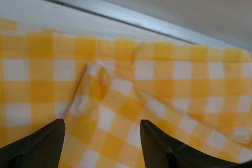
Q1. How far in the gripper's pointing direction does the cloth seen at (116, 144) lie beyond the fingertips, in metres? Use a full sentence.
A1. The fingertips would come level with the cloth seen at (116, 144) after a forward move of 0.026 m.

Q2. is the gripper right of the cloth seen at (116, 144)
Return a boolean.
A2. False

